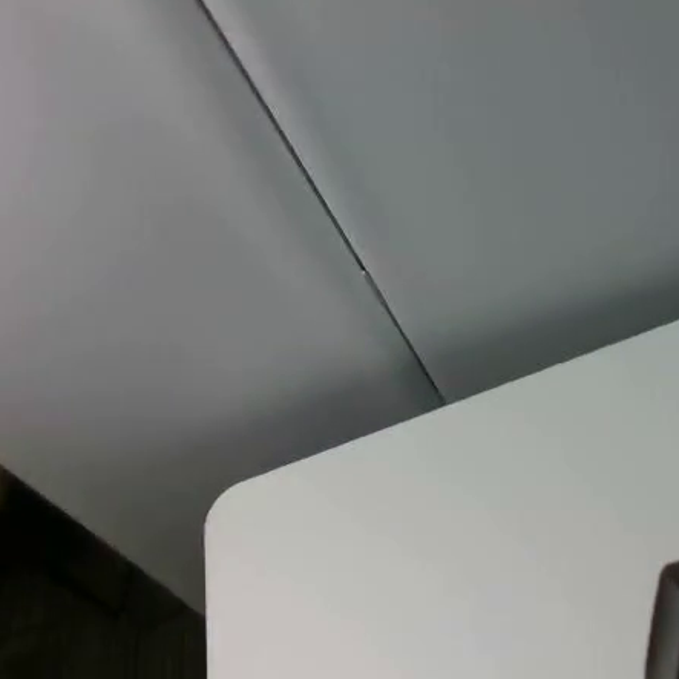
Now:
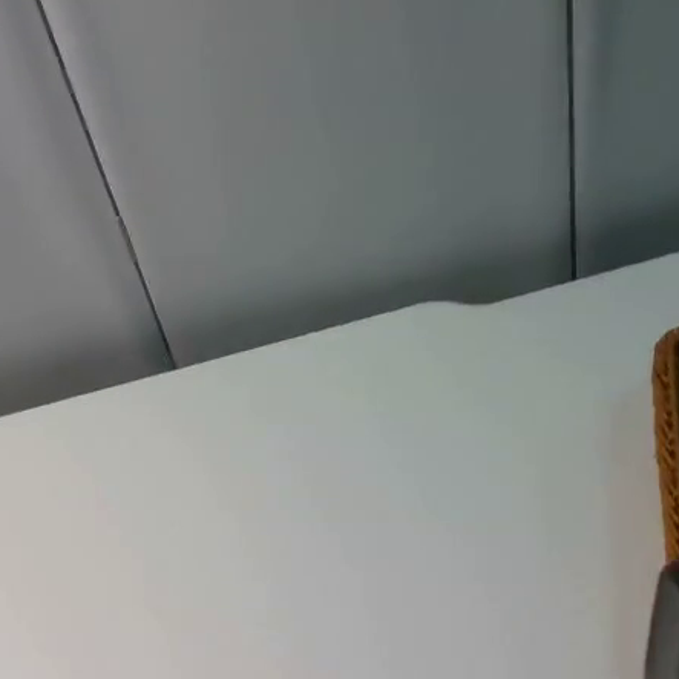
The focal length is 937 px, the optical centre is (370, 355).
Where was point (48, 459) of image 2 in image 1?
[336, 521]
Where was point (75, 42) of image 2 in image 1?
[303, 124]
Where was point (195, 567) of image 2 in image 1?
[510, 666]
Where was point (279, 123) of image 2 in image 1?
[530, 153]
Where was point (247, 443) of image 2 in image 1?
[535, 506]
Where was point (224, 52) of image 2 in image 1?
[463, 98]
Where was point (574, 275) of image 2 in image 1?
out of view
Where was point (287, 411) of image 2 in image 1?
[571, 462]
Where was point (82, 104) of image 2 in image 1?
[317, 181]
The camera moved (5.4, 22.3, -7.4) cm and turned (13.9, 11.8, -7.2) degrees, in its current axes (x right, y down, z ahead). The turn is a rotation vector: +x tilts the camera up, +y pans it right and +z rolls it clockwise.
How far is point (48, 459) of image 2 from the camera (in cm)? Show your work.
Same point in image 1: (336, 521)
Lens distortion: small
With the camera's turn undone = (336, 521) rotated by (-13.9, -11.8, 7.2) degrees = (89, 762)
Disparity in y = 762 − 459 = 303 px
Pixels from centre = 762 − 355 = 407 px
Depth = (focal length × move down − pixels from centre × move ahead) / disparity = (937 × 22.3 − 407 × (-7.4)) / 303 = (20895.1 − (-3011.8)) / 303 = 23906.9 / 303 = 78.9 cm
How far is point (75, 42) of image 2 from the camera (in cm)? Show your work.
Same point in image 1: (303, 124)
Lens distortion: small
With the camera's turn undone = (303, 124) rotated by (-13.9, -11.8, 7.2) degrees = (124, 333)
Disparity in y = 333 − 42 = 291 px
Pixels from centre = 333 − 355 = -22 px
Depth = (focal length × move down − pixels from centre × move ahead) / disparity = (937 × 22.3 − (-22) × (-7.4)) / 291 = (20895.1 − 162.8) / 291 = 20732.3 / 291 = 71.2 cm
